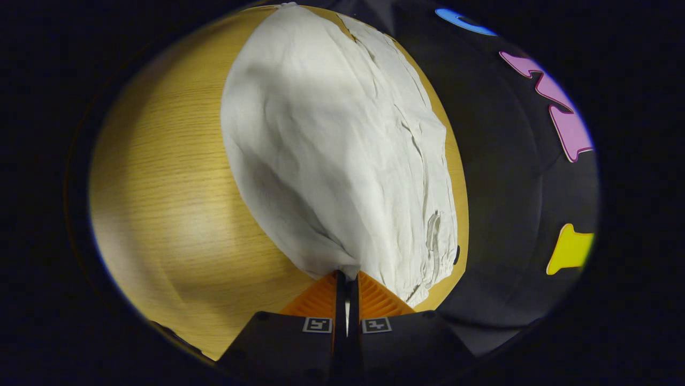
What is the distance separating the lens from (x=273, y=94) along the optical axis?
111mm

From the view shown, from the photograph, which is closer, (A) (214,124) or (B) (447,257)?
(A) (214,124)

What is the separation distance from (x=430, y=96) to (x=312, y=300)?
22.38 inches

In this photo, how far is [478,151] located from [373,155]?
0.407m

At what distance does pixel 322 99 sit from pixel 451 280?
1.639ft

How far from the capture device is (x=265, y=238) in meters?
0.118

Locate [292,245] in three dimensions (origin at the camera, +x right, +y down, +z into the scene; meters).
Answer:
(-0.039, 0.042, 0.123)

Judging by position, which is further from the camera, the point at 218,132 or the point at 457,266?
the point at 457,266

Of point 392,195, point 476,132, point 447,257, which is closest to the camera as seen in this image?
point 392,195

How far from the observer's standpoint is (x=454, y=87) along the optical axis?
13.60 inches

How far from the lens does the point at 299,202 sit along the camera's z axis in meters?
0.126

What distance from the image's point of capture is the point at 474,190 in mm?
398

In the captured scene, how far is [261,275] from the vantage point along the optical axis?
110mm

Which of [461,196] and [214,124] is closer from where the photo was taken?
[214,124]

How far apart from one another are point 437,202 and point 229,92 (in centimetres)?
32.2

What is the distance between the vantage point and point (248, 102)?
0.333 ft

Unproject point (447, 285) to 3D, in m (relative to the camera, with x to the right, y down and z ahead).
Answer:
(0.254, 0.245, 0.315)

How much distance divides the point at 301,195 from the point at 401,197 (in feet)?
0.391

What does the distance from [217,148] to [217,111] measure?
39 mm

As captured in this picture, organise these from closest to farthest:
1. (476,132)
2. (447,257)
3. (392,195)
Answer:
1. (392,195)
2. (447,257)
3. (476,132)

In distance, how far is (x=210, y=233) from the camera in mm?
93

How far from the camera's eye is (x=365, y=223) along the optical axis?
0.154 metres

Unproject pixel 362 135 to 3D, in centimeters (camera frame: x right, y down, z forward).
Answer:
(1.9, -7.2, 16.5)
